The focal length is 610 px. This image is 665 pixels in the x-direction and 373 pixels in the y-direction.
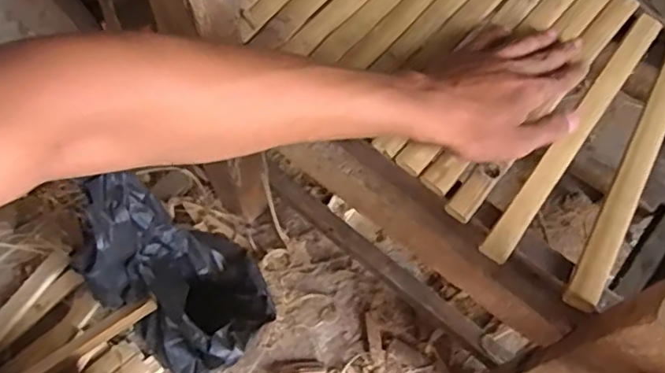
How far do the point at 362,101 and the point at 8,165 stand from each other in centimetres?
20.4

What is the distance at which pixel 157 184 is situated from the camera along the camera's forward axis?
80.0 cm

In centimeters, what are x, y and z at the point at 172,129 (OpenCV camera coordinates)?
(-8.3, -3.0, 31.7)

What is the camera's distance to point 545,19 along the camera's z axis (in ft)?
1.795

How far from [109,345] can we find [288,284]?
0.219m

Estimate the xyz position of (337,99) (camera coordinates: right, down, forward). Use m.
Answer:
(0.003, -0.053, 0.373)

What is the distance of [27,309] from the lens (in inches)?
27.85

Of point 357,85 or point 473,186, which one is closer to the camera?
point 357,85

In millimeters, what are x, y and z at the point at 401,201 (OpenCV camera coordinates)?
(57, 12, 506)

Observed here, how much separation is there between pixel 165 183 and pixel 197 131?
497mm

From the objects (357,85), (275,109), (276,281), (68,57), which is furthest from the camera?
(276,281)

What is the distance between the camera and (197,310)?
0.663 meters

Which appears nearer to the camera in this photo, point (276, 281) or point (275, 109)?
point (275, 109)

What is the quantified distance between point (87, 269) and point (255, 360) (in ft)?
0.824

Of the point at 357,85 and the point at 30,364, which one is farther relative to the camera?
the point at 30,364

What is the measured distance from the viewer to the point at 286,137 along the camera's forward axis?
36.8 centimetres

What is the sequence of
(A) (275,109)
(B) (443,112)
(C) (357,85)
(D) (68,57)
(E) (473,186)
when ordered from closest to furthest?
(D) (68,57) < (A) (275,109) < (C) (357,85) < (B) (443,112) < (E) (473,186)

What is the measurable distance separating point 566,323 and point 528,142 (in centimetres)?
14.0

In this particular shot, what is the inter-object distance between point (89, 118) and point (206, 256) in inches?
15.27

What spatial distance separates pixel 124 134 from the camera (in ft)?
0.998

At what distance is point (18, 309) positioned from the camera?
0.703 m

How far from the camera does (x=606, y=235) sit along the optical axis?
0.451 meters

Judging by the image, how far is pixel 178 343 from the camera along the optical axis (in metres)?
0.689
